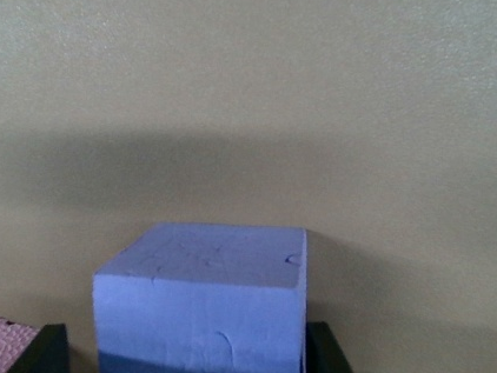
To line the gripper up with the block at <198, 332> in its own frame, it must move 18 millimetres up.
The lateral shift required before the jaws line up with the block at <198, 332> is 5 millimetres right.
